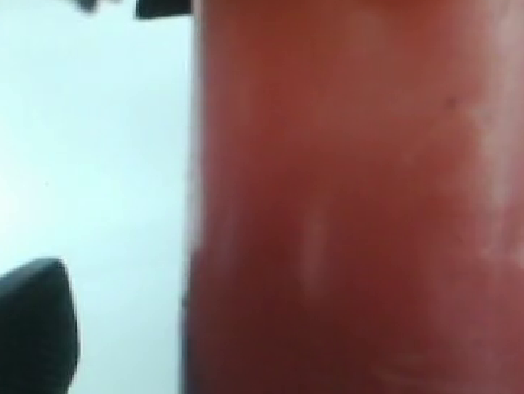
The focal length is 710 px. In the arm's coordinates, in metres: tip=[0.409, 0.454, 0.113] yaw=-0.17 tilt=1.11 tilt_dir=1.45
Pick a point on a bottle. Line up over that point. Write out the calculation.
Bottle: at (459, 218)
Going straight down, the gripper lands at: (364, 346)
Gap right in the picture: about 0.014 m
Gap up in the picture: about -0.014 m (measured parallel to the ground, though from here the point appears above the landing spot)
Picture right, in the arm's axes = (cos(yaw), sin(yaw)) = (cos(-0.17), sin(-0.17)) = (0.986, -0.169)
Picture up, in the arm's axes = (-sin(yaw), cos(yaw)) = (0.169, 0.986)
Move = gap right * picture right + gap up * picture up = 0.014 * (0.986, -0.169) + (-0.014) * (0.169, 0.986) = (0.011, -0.016) m
New position = tip + move = (0.409, 0.454) + (0.011, -0.016) = (0.420, 0.438) m
Distance to move = sqrt(0.011^2 + (-0.016)^2) = 0.019 m
Lined up already (within 0.02 m)? 0.019 < 0.02, so yes
